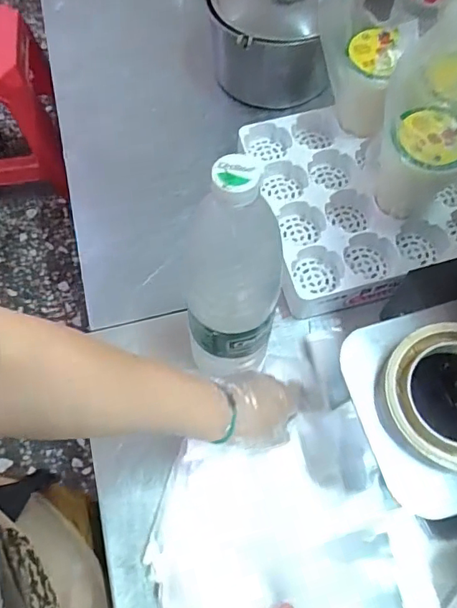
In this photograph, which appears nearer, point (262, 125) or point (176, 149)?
point (262, 125)

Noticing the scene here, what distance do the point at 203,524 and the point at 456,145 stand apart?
0.482 m

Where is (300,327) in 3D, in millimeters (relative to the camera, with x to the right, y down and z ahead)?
(91, 30, 628)

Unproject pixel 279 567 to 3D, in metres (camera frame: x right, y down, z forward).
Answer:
(0.051, 0.266, 0.498)

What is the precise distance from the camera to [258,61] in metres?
0.716

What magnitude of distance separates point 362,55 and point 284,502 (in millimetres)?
511

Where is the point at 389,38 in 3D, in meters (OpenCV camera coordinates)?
(0.188, -0.311, 0.584)

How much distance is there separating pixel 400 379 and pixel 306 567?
221 millimetres

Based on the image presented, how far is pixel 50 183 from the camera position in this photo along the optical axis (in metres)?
1.569

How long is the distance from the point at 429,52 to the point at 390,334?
0.897ft

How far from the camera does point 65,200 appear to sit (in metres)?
1.645

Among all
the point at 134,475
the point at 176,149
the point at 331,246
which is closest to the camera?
the point at 134,475

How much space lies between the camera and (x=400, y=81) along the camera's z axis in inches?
19.84

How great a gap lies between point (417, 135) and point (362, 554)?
1.432 feet

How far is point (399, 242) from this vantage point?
0.628 m

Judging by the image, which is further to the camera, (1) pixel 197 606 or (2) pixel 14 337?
(1) pixel 197 606

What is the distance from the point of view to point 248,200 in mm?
326

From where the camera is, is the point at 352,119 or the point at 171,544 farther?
the point at 352,119

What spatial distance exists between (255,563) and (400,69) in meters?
0.517

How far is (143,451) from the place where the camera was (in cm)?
55.8

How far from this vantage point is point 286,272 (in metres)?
0.607

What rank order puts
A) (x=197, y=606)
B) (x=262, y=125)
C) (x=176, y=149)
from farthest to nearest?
(x=176, y=149), (x=262, y=125), (x=197, y=606)

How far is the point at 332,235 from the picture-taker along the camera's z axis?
61.4 centimetres
